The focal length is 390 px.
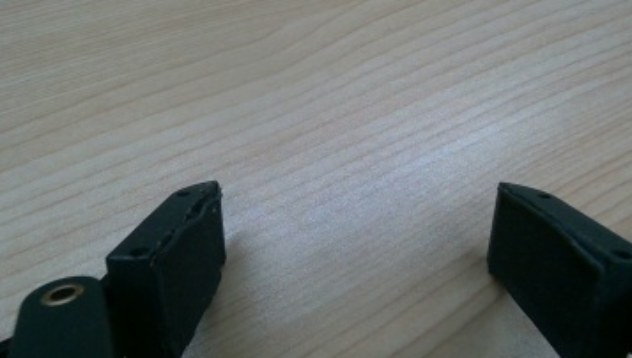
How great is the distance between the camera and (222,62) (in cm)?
14.3

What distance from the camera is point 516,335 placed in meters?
0.10

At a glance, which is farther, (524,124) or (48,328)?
(524,124)

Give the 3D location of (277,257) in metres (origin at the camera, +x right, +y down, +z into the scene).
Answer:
(-0.011, 0.022, 0.106)

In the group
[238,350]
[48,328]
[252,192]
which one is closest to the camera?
[48,328]

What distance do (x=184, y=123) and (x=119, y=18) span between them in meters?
0.06

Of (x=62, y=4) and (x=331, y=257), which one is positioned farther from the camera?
(x=62, y=4)

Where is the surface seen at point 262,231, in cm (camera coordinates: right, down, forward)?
(-1.5, 1.5, 11.0)

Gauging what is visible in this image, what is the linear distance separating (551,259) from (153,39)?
15.0 centimetres

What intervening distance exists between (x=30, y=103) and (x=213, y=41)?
0.07 metres

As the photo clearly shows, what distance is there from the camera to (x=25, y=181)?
0.388 ft

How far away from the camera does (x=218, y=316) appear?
9.8cm

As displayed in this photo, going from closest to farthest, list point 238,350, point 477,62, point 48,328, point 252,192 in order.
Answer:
point 48,328, point 238,350, point 252,192, point 477,62

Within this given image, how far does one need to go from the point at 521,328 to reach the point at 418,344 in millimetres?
27

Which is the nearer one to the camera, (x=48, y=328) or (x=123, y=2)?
(x=48, y=328)

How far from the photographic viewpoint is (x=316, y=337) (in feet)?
0.31

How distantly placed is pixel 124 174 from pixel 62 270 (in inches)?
1.25

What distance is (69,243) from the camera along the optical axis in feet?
0.35

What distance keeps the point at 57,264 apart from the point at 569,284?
0.12 m

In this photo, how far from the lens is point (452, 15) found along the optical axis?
0.509 feet

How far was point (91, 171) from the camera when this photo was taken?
12.0cm

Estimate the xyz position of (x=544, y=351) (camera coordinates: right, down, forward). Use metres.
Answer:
(0.056, 0.043, 0.093)

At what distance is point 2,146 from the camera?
12.5 centimetres
